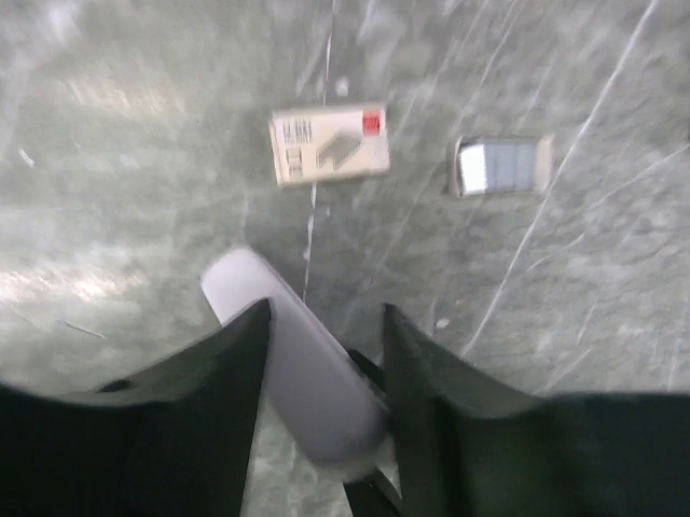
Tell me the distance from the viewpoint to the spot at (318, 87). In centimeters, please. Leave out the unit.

20.4

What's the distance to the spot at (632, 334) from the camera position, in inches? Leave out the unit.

11.7

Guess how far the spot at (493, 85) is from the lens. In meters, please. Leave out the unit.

0.229

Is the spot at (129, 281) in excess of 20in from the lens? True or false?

false

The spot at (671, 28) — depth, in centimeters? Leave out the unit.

25.4

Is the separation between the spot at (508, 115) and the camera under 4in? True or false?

false

